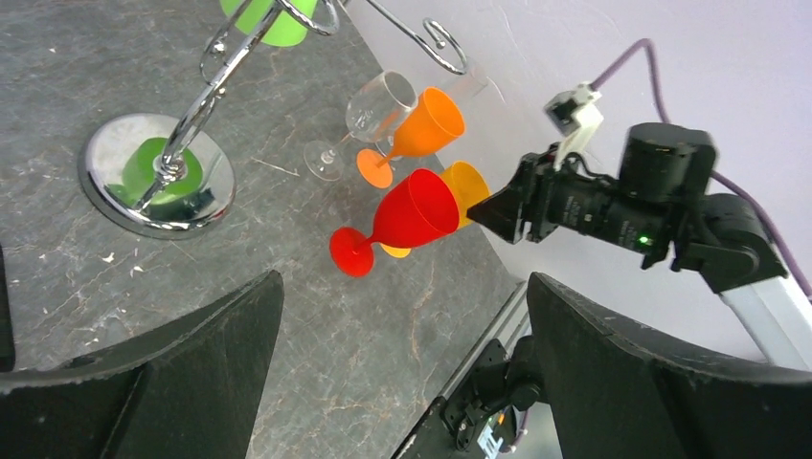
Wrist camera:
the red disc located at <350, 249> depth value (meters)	0.585
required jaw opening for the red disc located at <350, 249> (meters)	0.074
